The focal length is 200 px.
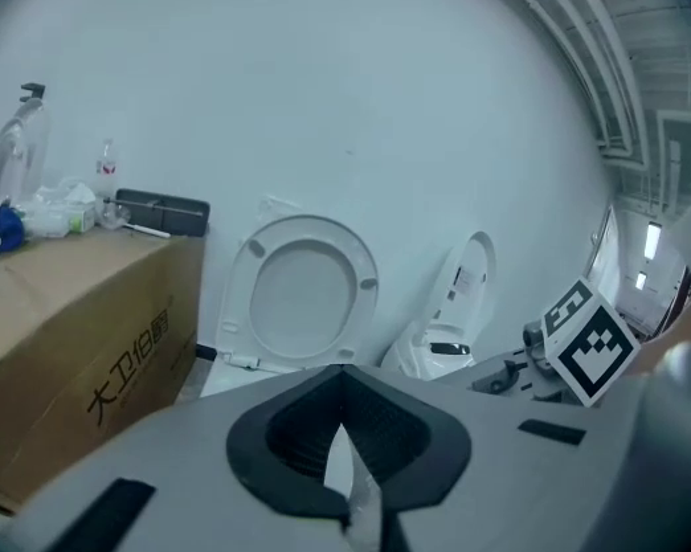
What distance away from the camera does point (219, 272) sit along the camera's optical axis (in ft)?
2.23

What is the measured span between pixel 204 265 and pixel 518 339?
216.5 centimetres

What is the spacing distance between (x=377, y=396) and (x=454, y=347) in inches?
36.30

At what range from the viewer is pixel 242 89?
458 mm

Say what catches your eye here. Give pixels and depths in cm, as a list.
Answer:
- lid (302,303): 47.3 cm

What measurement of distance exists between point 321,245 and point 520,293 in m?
1.46

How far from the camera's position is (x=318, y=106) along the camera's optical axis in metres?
0.54

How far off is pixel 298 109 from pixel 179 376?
3.519ft

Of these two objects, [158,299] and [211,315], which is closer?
[158,299]

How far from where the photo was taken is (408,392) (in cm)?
8.0

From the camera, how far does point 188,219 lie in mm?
456

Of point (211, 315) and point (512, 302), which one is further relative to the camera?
point (512, 302)

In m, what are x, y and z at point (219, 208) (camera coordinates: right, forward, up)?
(-0.435, 0.596, 0.231)

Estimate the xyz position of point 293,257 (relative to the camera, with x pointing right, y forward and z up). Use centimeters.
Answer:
(-11.7, 43.8, 4.1)

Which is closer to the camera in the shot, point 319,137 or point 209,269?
point 319,137

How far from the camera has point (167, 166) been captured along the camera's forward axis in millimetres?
486

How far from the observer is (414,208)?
756 mm

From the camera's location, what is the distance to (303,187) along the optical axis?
2.088 ft
